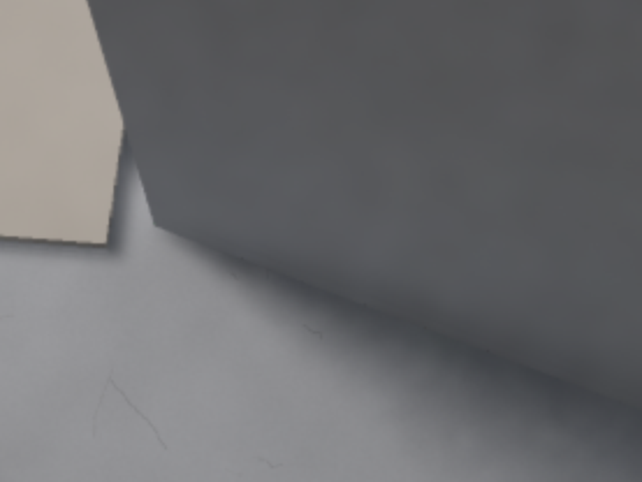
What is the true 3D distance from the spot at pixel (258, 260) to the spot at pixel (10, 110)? 6.0 centimetres
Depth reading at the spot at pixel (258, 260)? 47.6 centimetres
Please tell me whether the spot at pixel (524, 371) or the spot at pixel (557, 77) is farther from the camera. the spot at pixel (524, 371)
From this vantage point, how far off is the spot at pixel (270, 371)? 46.9 centimetres
